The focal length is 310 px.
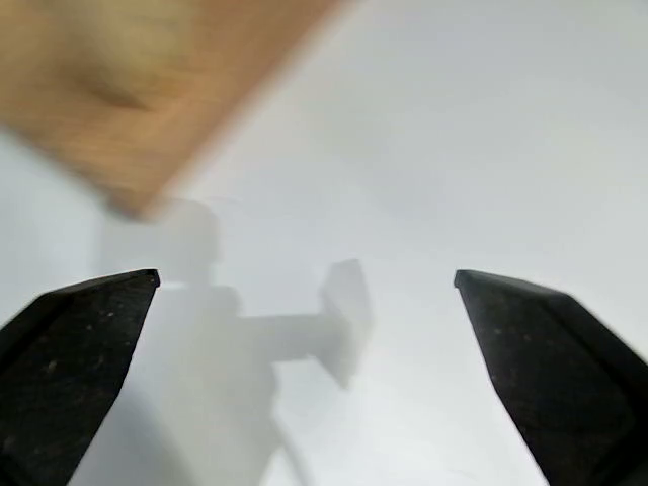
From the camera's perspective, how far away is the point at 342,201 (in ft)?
0.521

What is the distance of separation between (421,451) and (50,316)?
0.138 meters

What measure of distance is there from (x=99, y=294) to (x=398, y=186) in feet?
0.458

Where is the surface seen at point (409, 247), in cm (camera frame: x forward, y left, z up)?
(15.6, -4.6, 0.6)

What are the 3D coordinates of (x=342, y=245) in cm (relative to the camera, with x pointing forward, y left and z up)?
(15.3, -1.1, 0.7)

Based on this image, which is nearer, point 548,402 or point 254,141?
point 548,402

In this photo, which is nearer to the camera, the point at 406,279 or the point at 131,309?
the point at 131,309

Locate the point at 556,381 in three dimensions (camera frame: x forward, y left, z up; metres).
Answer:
(0.062, -0.048, -0.024)

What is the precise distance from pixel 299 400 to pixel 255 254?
6.7 centimetres

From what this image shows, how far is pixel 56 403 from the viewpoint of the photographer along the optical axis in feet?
0.203

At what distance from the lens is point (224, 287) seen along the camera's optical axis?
0.453 feet

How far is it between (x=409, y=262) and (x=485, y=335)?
0.235ft

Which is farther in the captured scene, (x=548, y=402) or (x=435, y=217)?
(x=435, y=217)

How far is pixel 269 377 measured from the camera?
13.1cm

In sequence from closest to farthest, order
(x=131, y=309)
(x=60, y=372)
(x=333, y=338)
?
(x=60, y=372), (x=131, y=309), (x=333, y=338)

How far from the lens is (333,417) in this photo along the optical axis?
0.130 meters

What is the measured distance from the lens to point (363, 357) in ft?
0.455

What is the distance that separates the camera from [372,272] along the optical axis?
15.1 centimetres

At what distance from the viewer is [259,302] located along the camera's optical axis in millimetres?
139

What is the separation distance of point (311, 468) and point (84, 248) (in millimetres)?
132

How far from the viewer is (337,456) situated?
4.95 inches

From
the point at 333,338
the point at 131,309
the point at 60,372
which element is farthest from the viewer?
the point at 333,338

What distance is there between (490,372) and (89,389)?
0.328 feet
